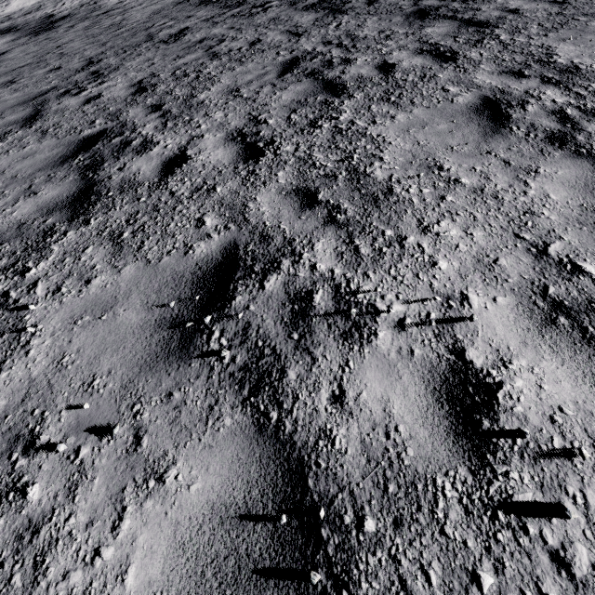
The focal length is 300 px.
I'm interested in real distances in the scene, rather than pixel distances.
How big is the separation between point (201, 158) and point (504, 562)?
4522mm

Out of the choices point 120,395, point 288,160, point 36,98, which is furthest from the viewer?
point 36,98

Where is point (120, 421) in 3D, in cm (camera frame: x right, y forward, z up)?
(-111, 186, -78)

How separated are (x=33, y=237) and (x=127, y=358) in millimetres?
2237

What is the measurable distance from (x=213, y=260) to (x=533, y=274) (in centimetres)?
258

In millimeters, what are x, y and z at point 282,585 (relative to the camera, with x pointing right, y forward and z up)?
(-69, 1348, -1303)

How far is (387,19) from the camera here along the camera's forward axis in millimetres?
7309

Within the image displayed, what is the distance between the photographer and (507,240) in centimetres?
249

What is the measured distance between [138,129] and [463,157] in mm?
4766

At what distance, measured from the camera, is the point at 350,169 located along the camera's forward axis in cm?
333

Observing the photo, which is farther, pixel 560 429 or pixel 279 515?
pixel 560 429

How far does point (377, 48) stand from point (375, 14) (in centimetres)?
305

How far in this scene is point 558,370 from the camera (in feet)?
5.96

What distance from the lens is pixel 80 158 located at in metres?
4.34

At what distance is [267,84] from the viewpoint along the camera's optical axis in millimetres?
5406

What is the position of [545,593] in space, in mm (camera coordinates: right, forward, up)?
(1052, 1263, -1257)

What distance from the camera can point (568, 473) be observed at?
1.51 meters

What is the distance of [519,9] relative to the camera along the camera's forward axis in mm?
6535

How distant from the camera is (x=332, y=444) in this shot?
1672 millimetres

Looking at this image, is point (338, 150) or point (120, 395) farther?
point (338, 150)

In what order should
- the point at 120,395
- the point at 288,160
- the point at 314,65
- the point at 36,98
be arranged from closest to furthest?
the point at 120,395
the point at 288,160
the point at 314,65
the point at 36,98

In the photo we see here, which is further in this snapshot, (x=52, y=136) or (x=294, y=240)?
(x=52, y=136)

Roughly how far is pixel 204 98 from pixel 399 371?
5.79 metres
